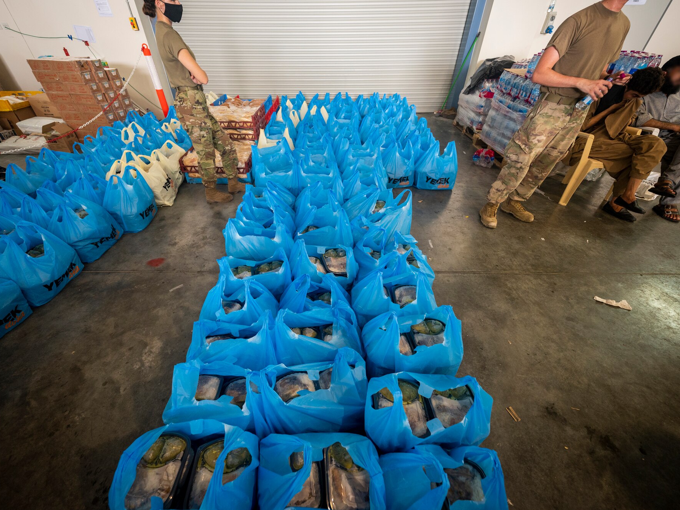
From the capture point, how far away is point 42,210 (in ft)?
6.95

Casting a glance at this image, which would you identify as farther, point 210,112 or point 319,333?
point 210,112

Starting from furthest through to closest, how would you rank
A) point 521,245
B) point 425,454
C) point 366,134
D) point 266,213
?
point 366,134 > point 521,245 > point 266,213 > point 425,454

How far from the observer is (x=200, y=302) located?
6.79ft

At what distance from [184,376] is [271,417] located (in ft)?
1.25

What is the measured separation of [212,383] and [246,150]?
10.9ft

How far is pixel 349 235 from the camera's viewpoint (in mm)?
1948

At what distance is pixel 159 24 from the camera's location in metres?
2.40

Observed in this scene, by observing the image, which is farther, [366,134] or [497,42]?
[497,42]

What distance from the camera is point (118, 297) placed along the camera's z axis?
2.09m

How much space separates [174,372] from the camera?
1063 millimetres

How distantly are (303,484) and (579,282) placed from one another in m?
2.69

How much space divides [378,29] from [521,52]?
2.76 meters

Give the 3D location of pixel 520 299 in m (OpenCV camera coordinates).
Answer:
(1.40, 0.34, 2.27)

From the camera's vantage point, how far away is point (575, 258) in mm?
2704

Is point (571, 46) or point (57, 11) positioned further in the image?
point (57, 11)

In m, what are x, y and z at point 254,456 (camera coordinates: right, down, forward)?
(-0.29, 0.68, 0.95)

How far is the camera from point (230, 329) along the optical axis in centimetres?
133

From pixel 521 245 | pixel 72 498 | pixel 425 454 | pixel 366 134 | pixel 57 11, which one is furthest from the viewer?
pixel 57 11

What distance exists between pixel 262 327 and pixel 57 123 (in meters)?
5.78

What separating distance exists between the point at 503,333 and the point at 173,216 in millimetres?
3278

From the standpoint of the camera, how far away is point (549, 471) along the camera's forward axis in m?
1.40

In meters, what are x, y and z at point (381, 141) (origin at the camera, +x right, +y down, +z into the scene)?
(0.48, -1.33, 3.34)
